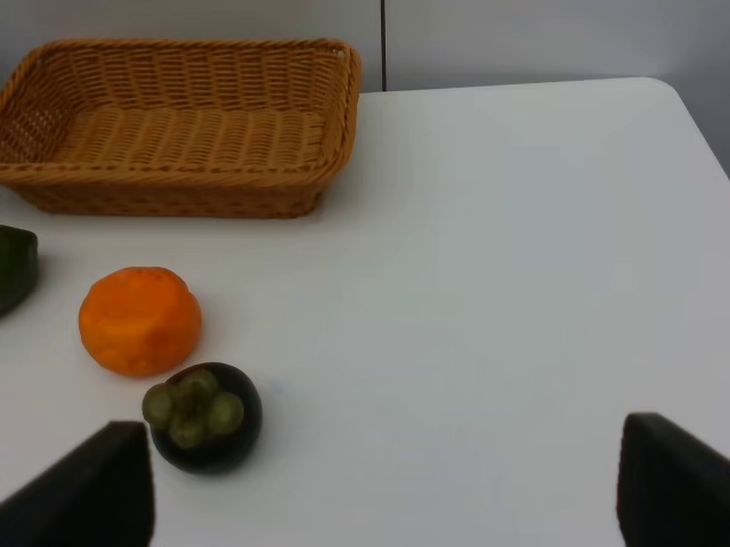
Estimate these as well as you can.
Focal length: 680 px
Camera-to-point at (367, 136) range?
Options: 627 millimetres | 1028 millimetres
627 millimetres
What's the depth to the light tan basket located at (172, 127)?
Options: 135 millimetres | 650 millimetres | 62 millimetres | 297 millimetres
650 millimetres
In this picture, how far from the camera is the point at (597, 374)?
Options: 206 millimetres | 46 millimetres | 438 millimetres | 97 millimetres
438 millimetres
camera to the point at (339, 238) distance pls
Options: 159 millimetres | 292 millimetres | 536 millimetres | 983 millimetres
536 millimetres
what depth is the dark mangosteen located at (207, 416) at
Options: 794 millimetres | 546 millimetres | 375 millimetres
375 millimetres
